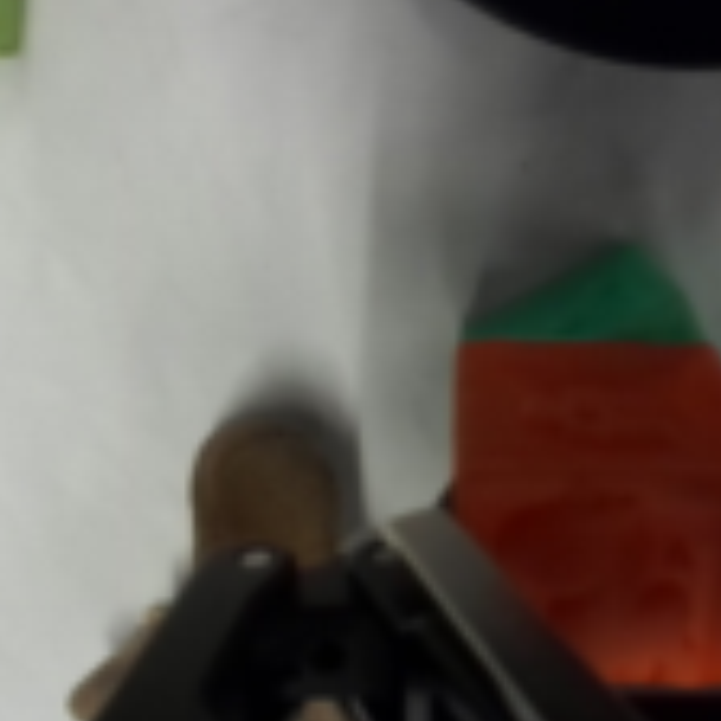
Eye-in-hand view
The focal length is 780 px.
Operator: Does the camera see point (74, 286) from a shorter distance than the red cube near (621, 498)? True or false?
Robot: false
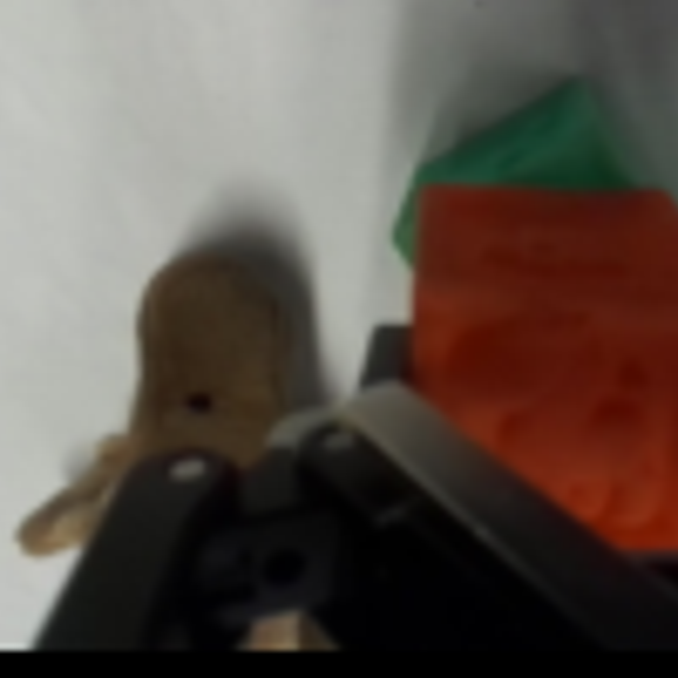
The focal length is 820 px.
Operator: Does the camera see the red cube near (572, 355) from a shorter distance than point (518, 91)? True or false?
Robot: true
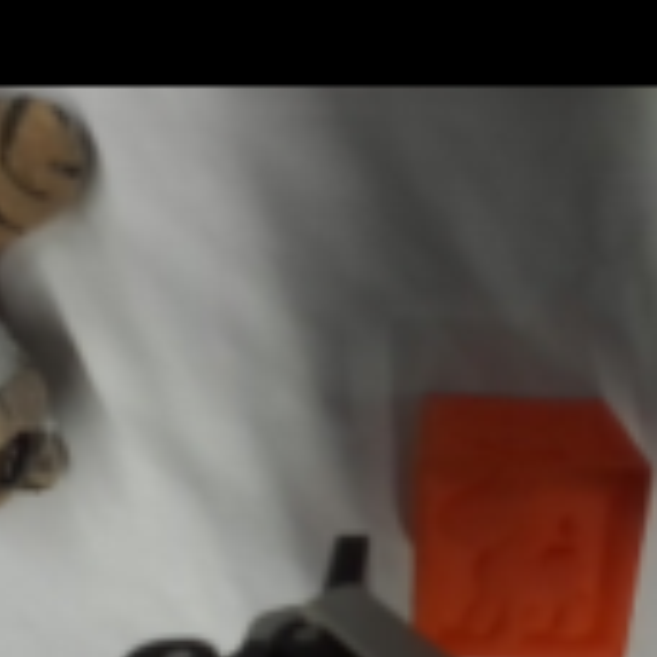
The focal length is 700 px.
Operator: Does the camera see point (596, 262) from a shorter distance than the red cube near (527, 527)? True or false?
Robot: false
